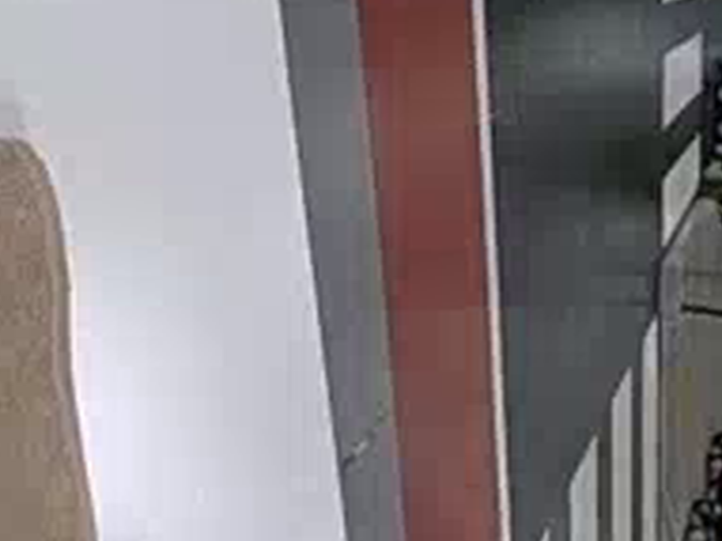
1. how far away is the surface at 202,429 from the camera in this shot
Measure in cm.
Approximately 46.2 centimeters.
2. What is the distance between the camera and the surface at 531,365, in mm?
That's 3785 millimeters.
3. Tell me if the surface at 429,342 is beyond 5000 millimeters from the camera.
no
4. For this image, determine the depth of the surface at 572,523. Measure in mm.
About 4564 millimeters.
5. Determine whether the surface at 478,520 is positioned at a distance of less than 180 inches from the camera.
yes
